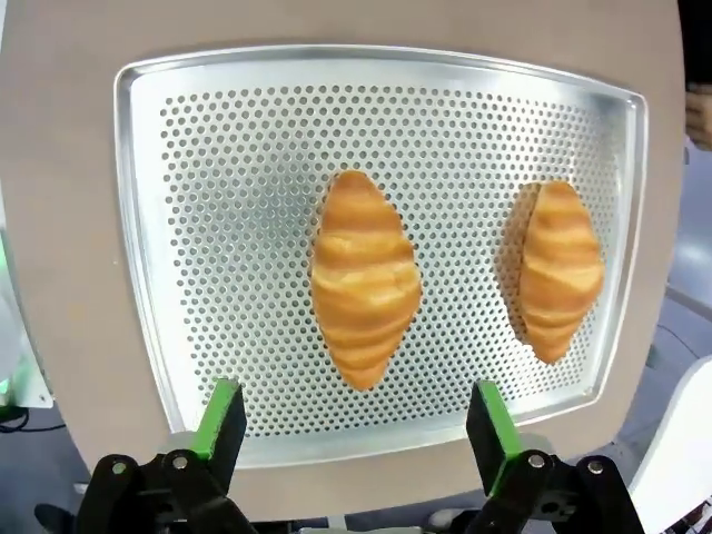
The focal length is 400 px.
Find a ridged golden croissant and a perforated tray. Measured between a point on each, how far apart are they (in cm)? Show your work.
Ridged golden croissant: at (364, 272), depth ≈ 22.7 cm
Perforated tray: at (234, 138), depth ≈ 23.1 cm
Gap in the image plane ≈ 11.5 cm
Depth gap = 23.1 - 22.7 = 0.4 cm
Straight-line distance = √(gap in the image plane² + depth gap²) = √(11.5² + 0.4²) = 11.5 cm
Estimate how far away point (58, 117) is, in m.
0.201
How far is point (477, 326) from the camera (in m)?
0.305
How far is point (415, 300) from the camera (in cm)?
24.8
